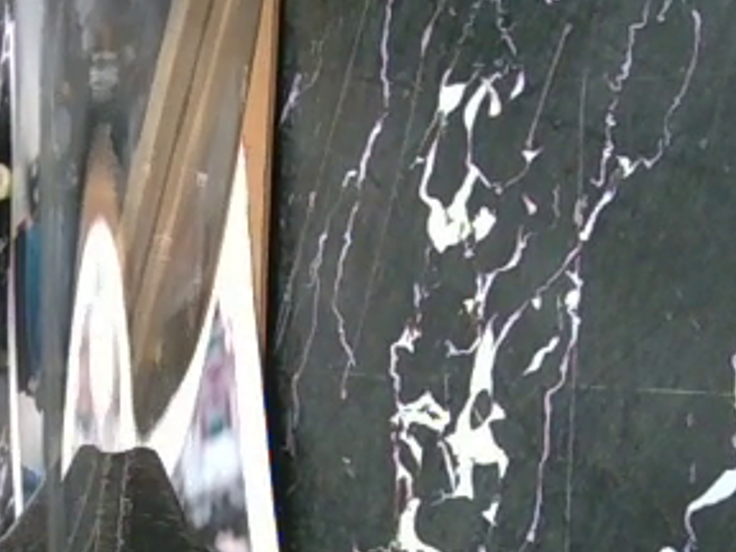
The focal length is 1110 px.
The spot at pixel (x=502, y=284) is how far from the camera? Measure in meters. approx. 0.252 m
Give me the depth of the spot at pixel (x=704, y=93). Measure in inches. approx. 8.2 in
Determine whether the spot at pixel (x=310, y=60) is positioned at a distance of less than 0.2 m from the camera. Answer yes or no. no
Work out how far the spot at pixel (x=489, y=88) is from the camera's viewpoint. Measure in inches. approx. 10.3 in
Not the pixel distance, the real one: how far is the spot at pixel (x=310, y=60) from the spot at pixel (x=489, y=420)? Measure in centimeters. approx. 13.2 cm
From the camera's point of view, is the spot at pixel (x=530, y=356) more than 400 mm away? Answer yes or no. no
